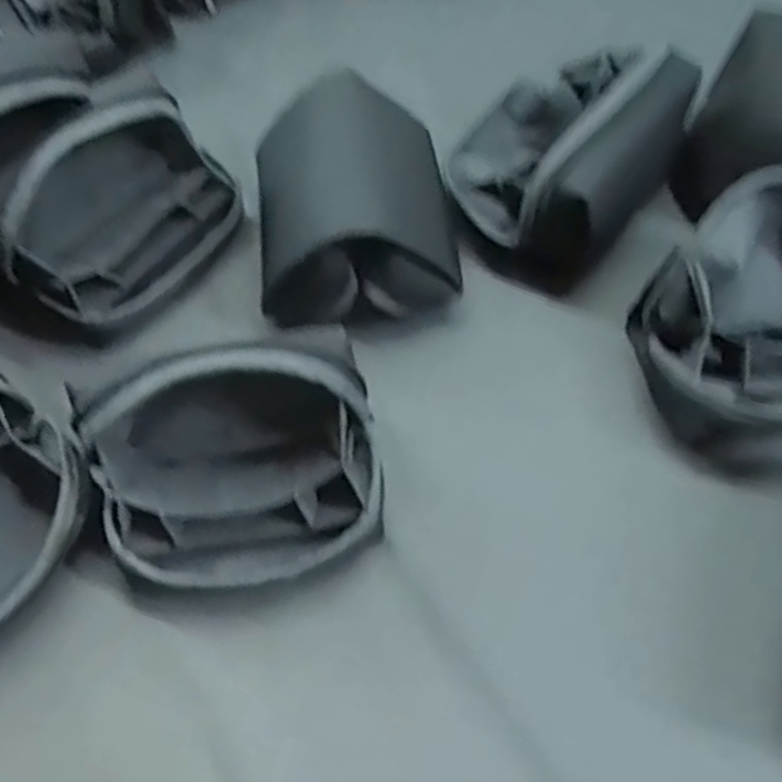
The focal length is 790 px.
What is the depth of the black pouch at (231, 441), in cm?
45.0
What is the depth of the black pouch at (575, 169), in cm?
58.3
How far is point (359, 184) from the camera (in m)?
0.507
